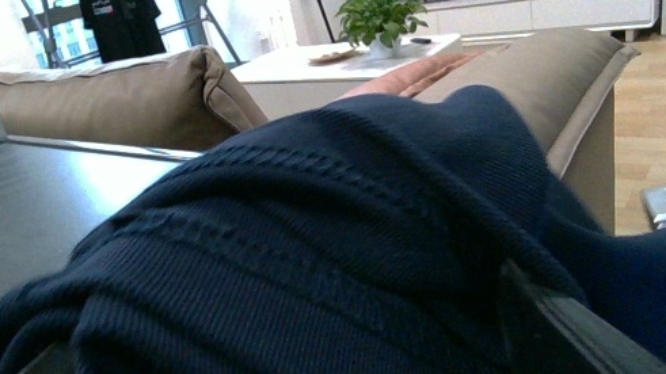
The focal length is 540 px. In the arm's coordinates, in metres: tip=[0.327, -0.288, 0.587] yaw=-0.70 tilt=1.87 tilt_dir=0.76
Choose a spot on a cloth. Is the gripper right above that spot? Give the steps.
Cloth: pixel (280, 321)
Spot straight below the gripper: (332, 272)
Gap right in the picture ~ -0.010 m
Gap up in the picture ~ -0.025 m
Picture right, in the arm's axes = (cos(yaw), sin(yaw)) = (cos(-0.70), sin(-0.70)) = (0.765, -0.644)
Picture up, in the arm's axes = (-sin(yaw), cos(yaw)) = (0.644, 0.765)
Move = gap right * picture right + gap up * picture up = -0.010 * (0.765, -0.644) + (-0.025) * (0.644, 0.765) = (-0.024, -0.013) m
Target = tip + move = (0.327, -0.288) + (-0.024, -0.013) = (0.303, -0.301) m
Length of the move = sqrt((-0.024)**2 + (-0.013)**2) = 0.027 m
Lined up (within 0.02 m)? 0.027 >= 0.02, so no
